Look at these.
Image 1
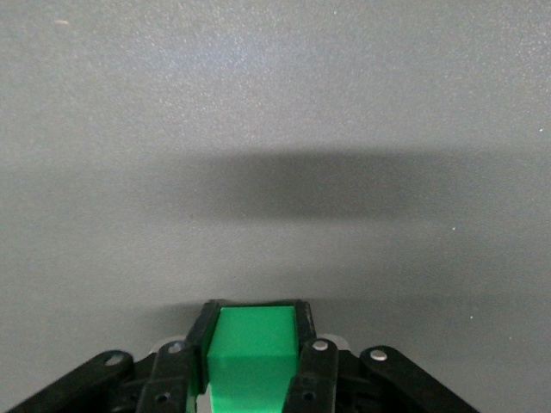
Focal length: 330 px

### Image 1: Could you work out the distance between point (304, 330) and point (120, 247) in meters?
about 0.088m

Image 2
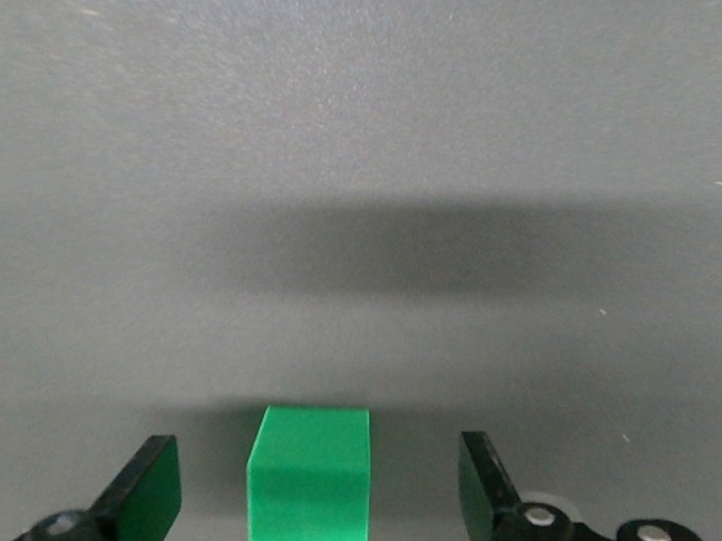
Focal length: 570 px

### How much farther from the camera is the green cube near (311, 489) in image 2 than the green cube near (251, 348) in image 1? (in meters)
0.030m

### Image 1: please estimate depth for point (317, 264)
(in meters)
about 0.150m

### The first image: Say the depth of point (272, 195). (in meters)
about 0.143m

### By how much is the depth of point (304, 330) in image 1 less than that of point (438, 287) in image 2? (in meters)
0.049m

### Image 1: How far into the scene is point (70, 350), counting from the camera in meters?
about 0.162m

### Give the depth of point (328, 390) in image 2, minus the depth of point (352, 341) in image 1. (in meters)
0.028m

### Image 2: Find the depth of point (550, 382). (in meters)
about 0.187m

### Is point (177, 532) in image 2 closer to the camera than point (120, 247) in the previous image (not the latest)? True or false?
false

